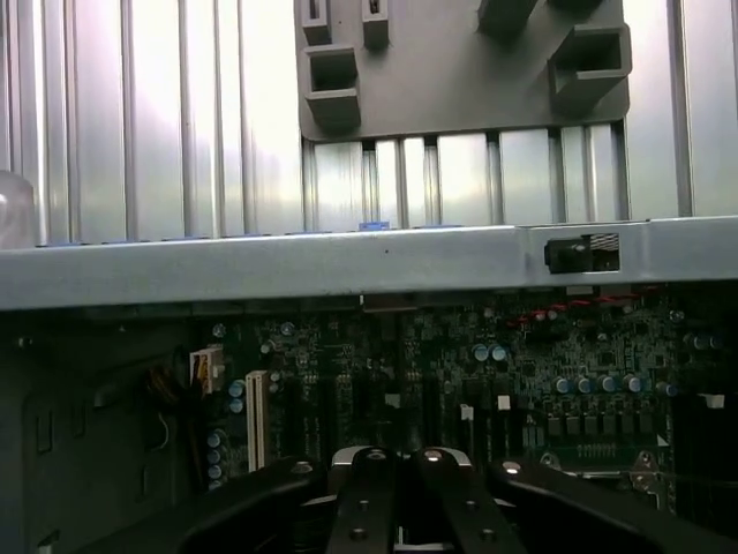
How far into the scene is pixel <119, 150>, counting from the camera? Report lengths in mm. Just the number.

301

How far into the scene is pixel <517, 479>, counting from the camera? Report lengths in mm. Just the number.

97

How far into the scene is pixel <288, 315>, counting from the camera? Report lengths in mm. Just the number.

276

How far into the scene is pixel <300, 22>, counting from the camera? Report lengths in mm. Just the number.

297

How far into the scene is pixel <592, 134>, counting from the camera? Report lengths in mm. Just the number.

291

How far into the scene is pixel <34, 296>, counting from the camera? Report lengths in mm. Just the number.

127

